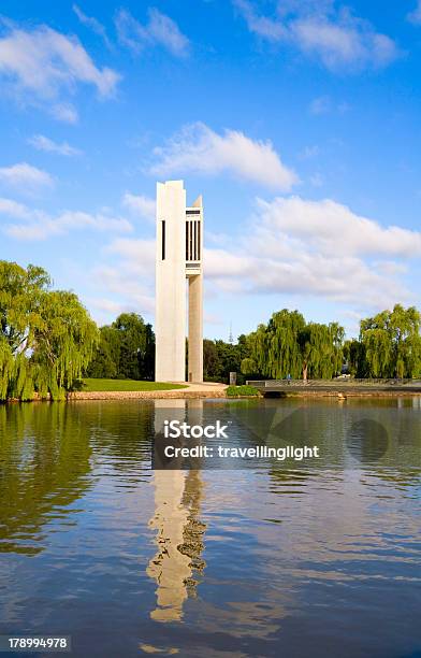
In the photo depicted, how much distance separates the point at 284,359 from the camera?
65.5 metres

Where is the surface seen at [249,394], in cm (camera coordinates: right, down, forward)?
(372, 616, 6031)

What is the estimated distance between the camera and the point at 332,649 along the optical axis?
5875mm

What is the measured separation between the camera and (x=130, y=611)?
671 cm

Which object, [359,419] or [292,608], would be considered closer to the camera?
[292,608]

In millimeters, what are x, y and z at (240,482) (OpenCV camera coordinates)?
(669, 3468, 14414)

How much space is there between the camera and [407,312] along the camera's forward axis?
63.8 metres

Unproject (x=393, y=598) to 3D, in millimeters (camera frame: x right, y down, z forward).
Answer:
(2046, 3007, 7109)

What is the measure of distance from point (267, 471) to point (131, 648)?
10.6 m

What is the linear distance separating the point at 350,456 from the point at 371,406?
2740 centimetres

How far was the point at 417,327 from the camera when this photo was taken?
6309 cm

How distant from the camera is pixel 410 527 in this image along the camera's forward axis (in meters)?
10.1

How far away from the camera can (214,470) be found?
1616 centimetres

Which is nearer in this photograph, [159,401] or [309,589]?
[309,589]

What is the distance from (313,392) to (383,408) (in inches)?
781

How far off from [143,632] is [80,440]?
1655cm

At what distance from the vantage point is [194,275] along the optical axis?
7444 centimetres

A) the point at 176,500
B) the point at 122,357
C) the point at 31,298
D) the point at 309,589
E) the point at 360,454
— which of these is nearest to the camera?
the point at 309,589

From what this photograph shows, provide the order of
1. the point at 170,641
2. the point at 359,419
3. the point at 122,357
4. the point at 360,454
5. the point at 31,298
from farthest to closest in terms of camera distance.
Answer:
1. the point at 122,357
2. the point at 31,298
3. the point at 359,419
4. the point at 360,454
5. the point at 170,641

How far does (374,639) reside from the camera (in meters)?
6.11

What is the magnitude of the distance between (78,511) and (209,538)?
112 inches

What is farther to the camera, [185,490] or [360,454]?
[360,454]

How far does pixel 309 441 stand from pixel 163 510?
12.2m
